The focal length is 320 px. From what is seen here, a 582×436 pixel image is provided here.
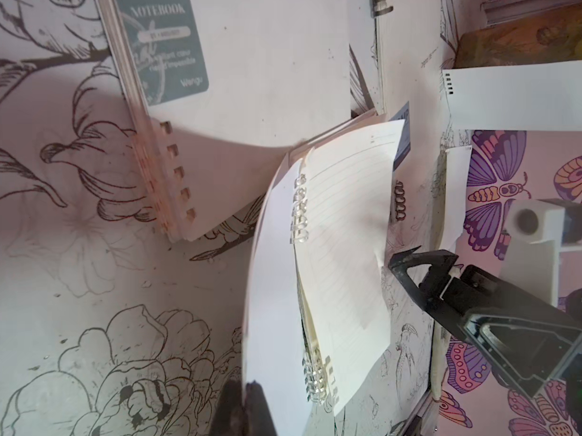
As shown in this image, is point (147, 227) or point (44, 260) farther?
point (147, 227)

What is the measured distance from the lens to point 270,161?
18.9cm

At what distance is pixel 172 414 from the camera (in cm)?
16.2

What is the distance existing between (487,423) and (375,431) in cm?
47.9

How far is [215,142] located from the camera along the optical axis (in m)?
0.153

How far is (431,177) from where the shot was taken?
507mm

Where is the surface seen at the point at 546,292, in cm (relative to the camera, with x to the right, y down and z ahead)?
(21.5, 6.0, 30.9)

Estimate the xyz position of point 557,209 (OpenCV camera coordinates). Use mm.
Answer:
(214, -6, 297)

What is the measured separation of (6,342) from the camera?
0.320 feet

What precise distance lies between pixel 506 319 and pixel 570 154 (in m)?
0.551

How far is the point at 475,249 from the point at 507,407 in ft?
1.045

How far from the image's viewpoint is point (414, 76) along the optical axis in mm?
389

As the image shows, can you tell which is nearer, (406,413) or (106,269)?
(106,269)

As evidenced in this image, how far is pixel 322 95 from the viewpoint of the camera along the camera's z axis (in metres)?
0.227

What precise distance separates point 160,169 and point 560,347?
0.992 feet

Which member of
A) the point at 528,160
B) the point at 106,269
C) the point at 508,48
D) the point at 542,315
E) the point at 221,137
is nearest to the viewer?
the point at 106,269

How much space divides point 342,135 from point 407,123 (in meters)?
0.165

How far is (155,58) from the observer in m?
0.123

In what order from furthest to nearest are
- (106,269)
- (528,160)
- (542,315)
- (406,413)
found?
(528,160) > (406,413) > (542,315) > (106,269)

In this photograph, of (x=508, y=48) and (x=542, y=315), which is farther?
(x=508, y=48)

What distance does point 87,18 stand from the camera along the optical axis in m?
0.108

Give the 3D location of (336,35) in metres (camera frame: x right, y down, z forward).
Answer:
(0.030, -0.121, 0.233)

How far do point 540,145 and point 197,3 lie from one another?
75.2 cm
